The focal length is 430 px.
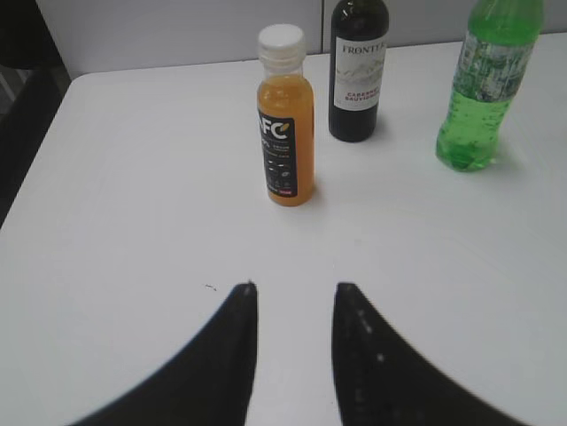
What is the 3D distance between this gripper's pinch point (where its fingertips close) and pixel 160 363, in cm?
28.0

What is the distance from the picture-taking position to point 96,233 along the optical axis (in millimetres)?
454

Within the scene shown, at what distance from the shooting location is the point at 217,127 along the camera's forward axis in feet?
1.884

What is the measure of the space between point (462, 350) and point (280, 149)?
232mm

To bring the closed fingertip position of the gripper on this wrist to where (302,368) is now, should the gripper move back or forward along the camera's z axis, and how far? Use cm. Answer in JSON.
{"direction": "forward", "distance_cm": 23.2}

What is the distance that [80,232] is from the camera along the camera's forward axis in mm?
455

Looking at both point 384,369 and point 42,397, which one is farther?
point 42,397

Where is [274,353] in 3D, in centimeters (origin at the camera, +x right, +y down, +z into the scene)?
(-1.0, 12.7, 36.2)

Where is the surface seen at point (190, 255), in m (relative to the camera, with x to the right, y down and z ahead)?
(-0.095, 0.054, 0.432)

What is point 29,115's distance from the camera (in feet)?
2.106

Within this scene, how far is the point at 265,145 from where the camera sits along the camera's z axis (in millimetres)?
418

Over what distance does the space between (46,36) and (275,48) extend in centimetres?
51.3

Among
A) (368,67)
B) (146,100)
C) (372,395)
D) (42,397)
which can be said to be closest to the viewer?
(372,395)

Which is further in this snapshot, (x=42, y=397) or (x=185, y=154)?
(x=185, y=154)

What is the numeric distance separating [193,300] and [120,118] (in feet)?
1.022

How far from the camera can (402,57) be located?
0.683 m

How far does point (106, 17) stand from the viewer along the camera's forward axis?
0.611 metres

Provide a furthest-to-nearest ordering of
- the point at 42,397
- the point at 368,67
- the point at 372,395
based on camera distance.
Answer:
the point at 368,67, the point at 42,397, the point at 372,395

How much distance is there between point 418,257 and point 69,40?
56.1cm

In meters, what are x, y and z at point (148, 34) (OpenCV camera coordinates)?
(-0.200, -0.241, 0.637)

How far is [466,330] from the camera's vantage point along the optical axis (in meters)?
0.370

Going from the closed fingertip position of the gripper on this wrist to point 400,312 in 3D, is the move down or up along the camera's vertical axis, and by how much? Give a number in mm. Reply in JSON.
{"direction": "down", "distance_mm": 66}

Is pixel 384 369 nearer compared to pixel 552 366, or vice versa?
pixel 384 369

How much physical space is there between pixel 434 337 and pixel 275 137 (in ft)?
0.725

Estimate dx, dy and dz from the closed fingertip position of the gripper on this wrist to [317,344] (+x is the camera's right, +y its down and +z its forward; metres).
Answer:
(0.024, 0.088, 0.245)

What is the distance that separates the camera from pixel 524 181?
0.489 metres

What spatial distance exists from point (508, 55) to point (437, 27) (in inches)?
13.47
